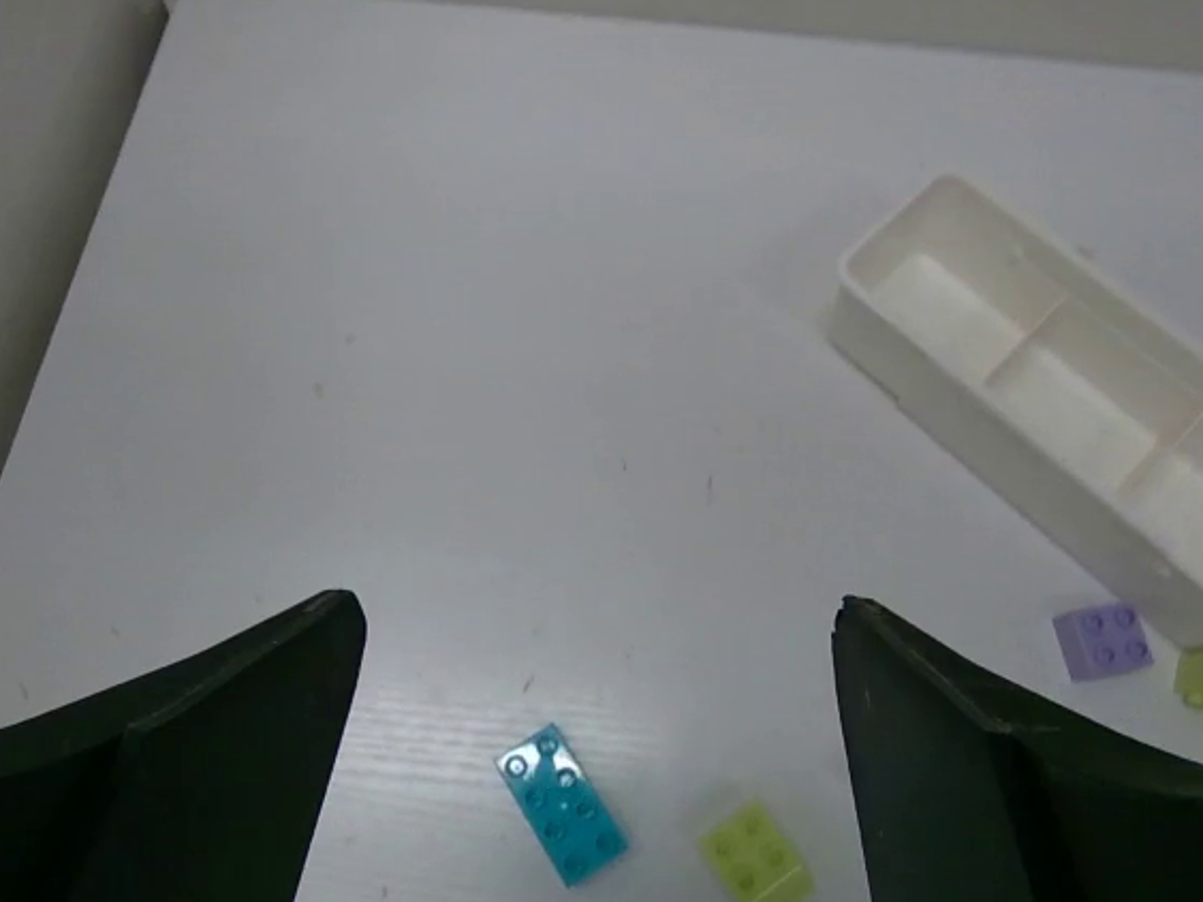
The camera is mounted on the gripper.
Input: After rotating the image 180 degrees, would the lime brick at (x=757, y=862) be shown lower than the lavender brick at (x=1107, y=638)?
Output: no
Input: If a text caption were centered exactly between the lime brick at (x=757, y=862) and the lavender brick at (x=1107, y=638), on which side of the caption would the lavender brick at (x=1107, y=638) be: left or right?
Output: right
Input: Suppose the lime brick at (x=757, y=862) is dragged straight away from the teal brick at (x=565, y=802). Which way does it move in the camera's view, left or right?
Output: right
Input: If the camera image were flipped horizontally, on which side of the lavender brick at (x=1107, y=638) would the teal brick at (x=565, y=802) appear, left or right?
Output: right
